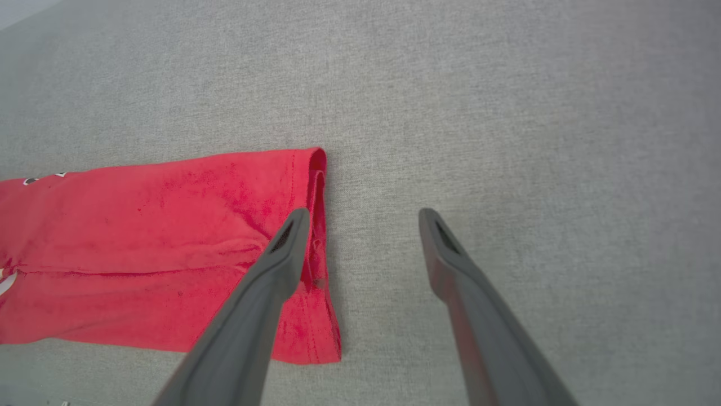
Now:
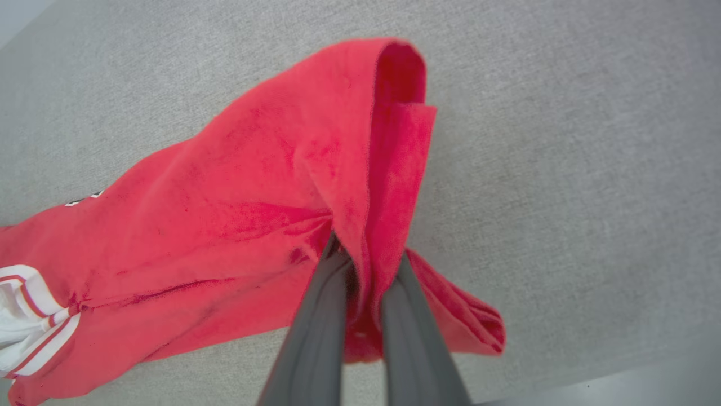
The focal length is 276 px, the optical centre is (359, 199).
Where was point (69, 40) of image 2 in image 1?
out of view
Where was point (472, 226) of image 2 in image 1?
[591, 283]
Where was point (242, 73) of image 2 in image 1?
[375, 77]
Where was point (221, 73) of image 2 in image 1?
[352, 72]
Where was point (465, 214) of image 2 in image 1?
[586, 269]
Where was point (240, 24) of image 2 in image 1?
[380, 30]
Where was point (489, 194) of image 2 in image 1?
[613, 255]
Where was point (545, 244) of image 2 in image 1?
[658, 315]
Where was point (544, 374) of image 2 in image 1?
out of view
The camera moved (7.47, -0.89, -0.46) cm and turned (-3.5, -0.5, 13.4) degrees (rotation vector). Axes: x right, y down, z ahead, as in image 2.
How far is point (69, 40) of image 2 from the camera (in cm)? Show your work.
Match in image 1: out of view, so can't triangulate
Depth: about 26.8 cm
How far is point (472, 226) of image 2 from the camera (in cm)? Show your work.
Match in image 1: (591, 283)
Lens distortion: too large to triangulate
Depth: about 15.5 cm
